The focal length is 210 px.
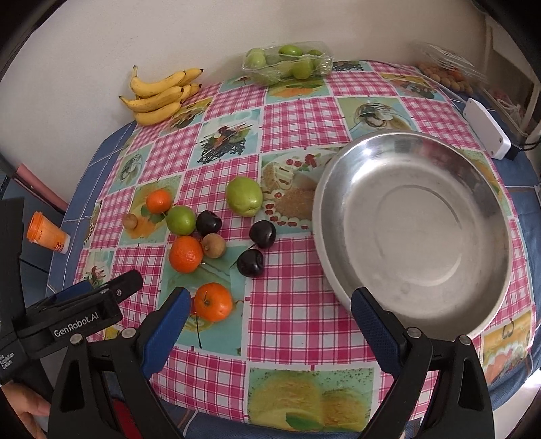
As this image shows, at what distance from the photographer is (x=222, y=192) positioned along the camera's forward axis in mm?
254

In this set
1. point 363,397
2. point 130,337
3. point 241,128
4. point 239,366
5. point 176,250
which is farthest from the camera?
point 241,128

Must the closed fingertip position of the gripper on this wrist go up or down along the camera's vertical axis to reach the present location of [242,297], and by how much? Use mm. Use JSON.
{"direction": "down", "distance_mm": 27}

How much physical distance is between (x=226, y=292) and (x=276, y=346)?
0.220ft

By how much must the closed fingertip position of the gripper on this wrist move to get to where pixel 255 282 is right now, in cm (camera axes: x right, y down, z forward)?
(-1.5, 1.2, 6.7)

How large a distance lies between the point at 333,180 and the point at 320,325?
13.5 centimetres

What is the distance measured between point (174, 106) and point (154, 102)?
58mm

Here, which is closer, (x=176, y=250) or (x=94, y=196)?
(x=176, y=250)

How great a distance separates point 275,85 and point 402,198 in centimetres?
32.6

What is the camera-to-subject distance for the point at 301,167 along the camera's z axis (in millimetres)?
237

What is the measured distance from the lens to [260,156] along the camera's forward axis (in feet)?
0.855

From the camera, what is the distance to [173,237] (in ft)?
0.812

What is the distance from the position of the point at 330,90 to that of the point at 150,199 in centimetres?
34.0

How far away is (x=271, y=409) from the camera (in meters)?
0.136

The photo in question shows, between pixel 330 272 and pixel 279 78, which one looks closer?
pixel 330 272

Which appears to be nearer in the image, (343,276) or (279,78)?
(343,276)

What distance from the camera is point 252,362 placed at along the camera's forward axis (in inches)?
6.44

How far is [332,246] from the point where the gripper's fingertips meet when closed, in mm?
73

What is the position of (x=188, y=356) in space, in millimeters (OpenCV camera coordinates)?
(-85, 131, 178)

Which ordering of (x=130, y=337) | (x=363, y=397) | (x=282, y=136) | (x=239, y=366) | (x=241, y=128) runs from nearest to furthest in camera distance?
(x=130, y=337) → (x=363, y=397) → (x=239, y=366) → (x=282, y=136) → (x=241, y=128)

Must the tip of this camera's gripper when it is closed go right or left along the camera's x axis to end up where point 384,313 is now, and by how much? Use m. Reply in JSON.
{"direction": "right", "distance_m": 0.051}

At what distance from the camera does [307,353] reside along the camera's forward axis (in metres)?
0.157

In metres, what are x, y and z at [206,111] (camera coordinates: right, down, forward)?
(-0.129, -0.245, 0.356)

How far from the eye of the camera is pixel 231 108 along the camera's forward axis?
0.333 meters

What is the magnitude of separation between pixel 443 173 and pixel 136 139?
0.634 metres

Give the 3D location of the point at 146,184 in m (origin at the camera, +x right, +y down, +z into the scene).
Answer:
(-0.218, -0.085, 0.314)

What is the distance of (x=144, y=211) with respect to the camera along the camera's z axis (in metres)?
0.287
